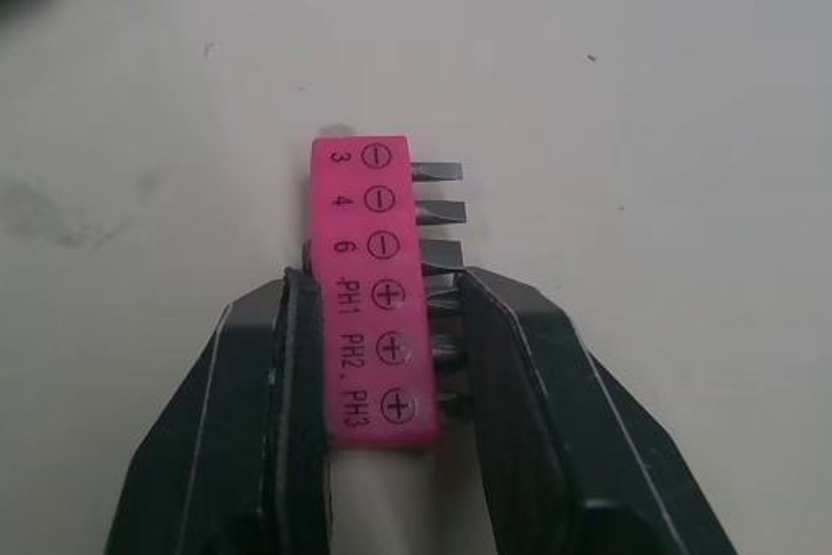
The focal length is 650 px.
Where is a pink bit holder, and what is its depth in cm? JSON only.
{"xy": [371, 289], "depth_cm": 9.3}
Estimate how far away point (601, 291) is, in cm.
10.9
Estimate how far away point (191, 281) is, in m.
0.11
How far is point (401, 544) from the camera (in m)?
0.09
